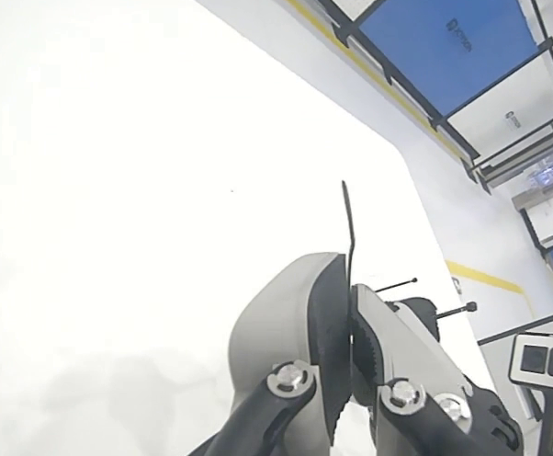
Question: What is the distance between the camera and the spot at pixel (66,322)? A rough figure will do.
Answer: roughly 22 cm

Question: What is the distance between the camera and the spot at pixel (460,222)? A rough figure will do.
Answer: roughly 274 cm

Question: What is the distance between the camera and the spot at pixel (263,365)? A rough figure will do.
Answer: roughly 10 cm

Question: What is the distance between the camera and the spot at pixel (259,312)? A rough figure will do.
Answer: roughly 11 cm

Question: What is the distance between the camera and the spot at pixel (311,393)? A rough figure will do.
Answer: roughly 9 cm

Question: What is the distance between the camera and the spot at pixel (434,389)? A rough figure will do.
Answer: roughly 8 cm

